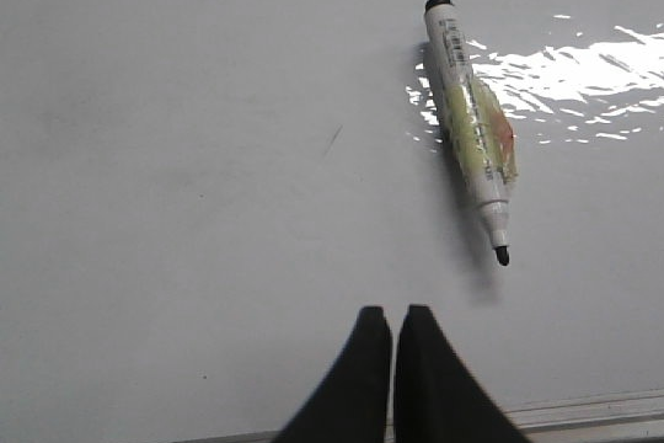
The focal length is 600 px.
Can you see if the uncapped marker at x=469, y=129 is left of the fingertips? Answer: No
How far in front of the end effector tip, along its axis, is the uncapped marker at x=469, y=129? No need to be exact. Tell me briefly. Answer: 6in or so.
